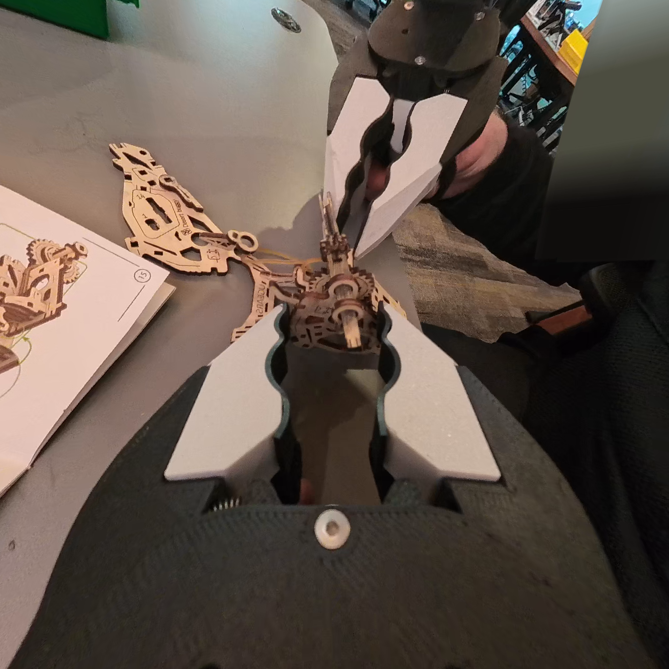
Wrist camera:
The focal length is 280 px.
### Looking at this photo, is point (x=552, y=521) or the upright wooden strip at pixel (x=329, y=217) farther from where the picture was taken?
upright wooden strip at pixel (x=329, y=217)

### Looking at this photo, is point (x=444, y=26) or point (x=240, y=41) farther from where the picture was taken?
point (x=240, y=41)

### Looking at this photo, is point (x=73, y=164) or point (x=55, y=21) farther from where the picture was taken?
point (x=55, y=21)

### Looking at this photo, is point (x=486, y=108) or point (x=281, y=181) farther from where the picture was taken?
point (x=281, y=181)

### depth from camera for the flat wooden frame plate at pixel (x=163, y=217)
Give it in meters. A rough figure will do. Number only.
0.16

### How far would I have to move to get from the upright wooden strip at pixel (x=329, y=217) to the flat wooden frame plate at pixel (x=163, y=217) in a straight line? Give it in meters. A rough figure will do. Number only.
0.10

